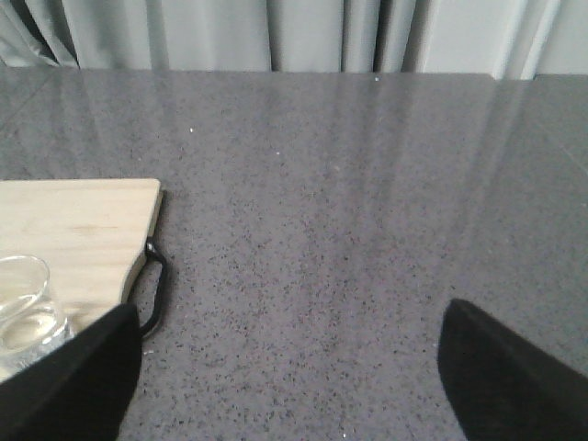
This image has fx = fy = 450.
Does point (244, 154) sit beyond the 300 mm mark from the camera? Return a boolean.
true
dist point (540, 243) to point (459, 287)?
104 mm
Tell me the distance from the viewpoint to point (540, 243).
411 mm
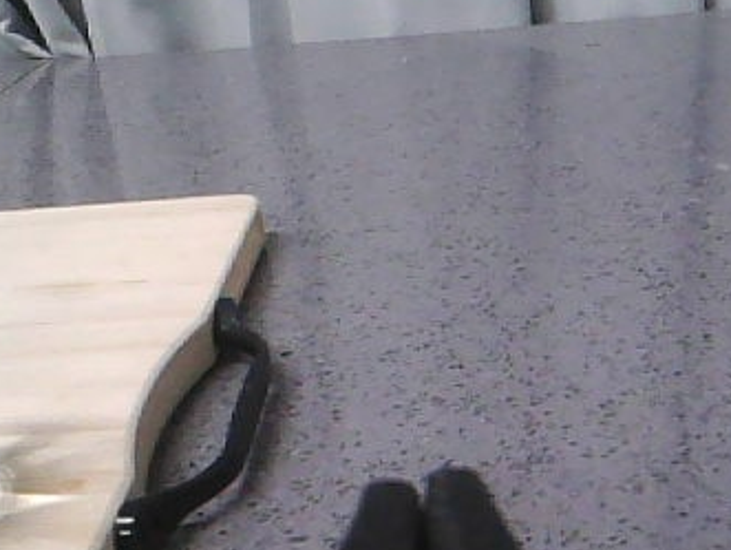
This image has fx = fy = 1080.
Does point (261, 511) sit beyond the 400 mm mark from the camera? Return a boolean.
false
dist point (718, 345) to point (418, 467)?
99 mm
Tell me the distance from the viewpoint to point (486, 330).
330 mm
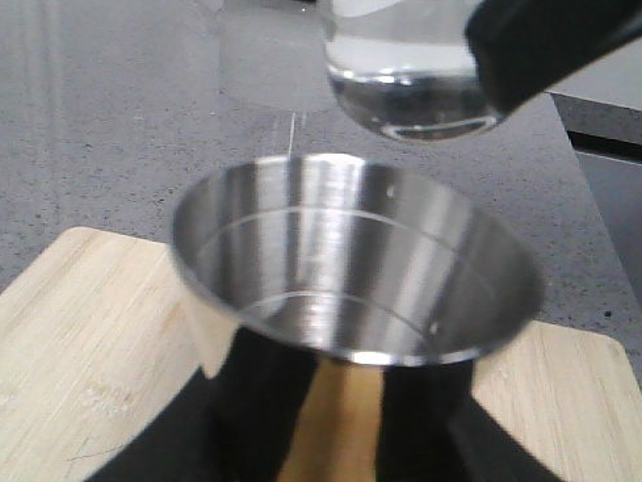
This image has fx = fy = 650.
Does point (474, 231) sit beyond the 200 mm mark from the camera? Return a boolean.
false
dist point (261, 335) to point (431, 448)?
40 mm
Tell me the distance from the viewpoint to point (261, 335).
67 mm
